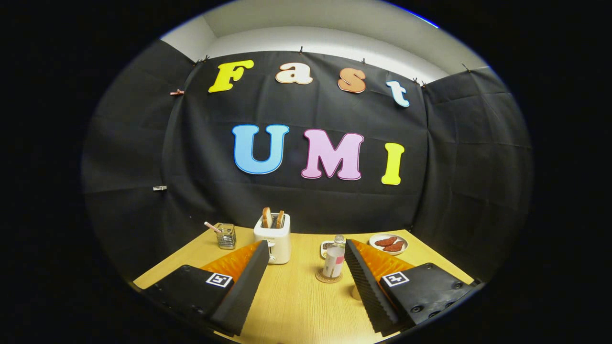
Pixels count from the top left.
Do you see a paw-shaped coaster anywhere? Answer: No.
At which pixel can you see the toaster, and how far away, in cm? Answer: column 273, row 241, 44.8 cm
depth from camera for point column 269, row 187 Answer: Approx. 80.4 cm.
